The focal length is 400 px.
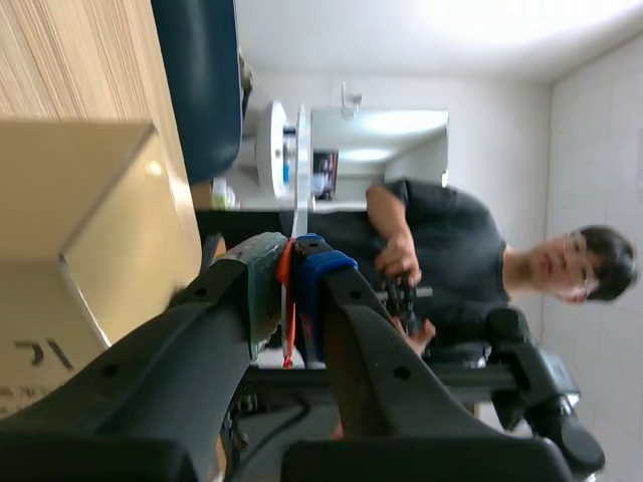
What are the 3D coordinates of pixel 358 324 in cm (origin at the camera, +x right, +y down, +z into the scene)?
(0.6, 1.7, 7.5)

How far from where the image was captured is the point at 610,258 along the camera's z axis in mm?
925

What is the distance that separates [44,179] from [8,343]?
0.062 metres

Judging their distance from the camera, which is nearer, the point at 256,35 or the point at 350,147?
the point at 256,35

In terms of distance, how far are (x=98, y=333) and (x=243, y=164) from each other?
2.262m

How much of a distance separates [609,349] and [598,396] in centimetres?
27.6

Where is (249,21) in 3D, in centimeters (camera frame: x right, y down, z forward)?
(-37.7, -104.5, 187.2)

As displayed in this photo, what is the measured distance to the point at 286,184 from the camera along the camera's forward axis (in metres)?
2.487

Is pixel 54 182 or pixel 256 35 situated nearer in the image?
pixel 54 182

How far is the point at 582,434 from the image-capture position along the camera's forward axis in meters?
0.721

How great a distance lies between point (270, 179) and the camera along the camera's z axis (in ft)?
7.303

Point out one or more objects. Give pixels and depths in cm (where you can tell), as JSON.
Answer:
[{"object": "person", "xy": [452, 261], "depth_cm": 105.0}, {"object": "box", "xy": [79, 220], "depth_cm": 13.2}, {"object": "disc", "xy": [299, 166]}]

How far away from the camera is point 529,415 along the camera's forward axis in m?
0.790

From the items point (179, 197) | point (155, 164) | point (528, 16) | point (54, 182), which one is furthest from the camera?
point (528, 16)

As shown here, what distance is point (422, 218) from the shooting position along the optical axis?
3.516ft

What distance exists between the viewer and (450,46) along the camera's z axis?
2043 mm

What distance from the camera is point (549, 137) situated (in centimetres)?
246.1

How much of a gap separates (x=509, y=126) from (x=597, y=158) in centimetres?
57.1
